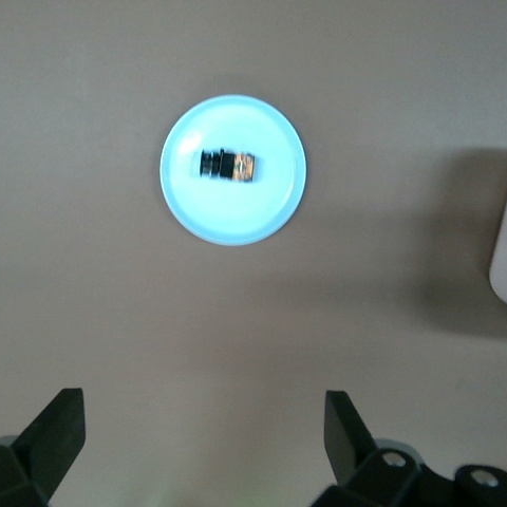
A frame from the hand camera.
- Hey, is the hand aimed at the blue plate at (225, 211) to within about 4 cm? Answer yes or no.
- no
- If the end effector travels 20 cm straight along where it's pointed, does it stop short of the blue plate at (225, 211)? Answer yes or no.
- yes
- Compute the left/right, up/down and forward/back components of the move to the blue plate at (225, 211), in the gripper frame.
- 0.3 cm right, then 9.0 cm up, then 39.0 cm forward
